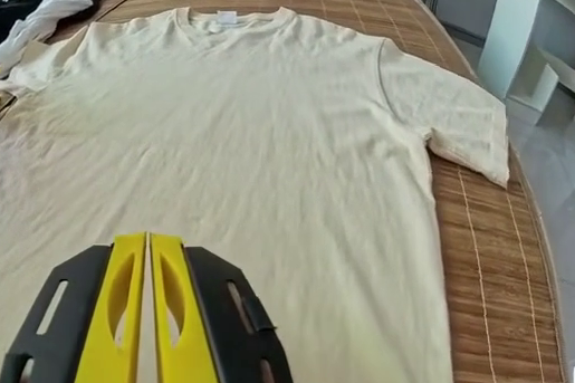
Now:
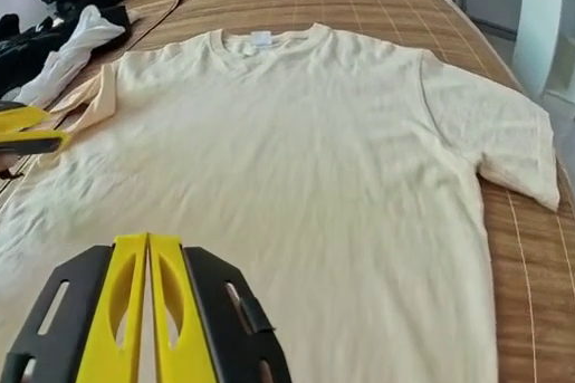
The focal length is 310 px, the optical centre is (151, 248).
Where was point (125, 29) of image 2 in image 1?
[93, 2]
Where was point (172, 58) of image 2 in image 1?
[138, 31]
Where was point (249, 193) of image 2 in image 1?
[205, 154]
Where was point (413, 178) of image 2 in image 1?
[364, 148]
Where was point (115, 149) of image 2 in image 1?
[76, 113]
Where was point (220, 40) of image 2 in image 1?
[186, 17]
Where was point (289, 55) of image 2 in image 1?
[253, 34]
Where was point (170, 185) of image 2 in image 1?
[129, 146]
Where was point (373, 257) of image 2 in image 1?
[323, 214]
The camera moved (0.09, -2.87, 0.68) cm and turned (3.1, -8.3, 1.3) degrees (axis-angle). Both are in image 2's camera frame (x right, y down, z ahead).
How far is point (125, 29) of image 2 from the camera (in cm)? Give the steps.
Same point in image 1: (93, 2)
Lens distortion: too large to triangulate
Depth ≈ 76.1 cm
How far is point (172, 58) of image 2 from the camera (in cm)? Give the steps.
Same point in image 1: (138, 31)
Lens distortion: too large to triangulate
Depth ≈ 54.4 cm
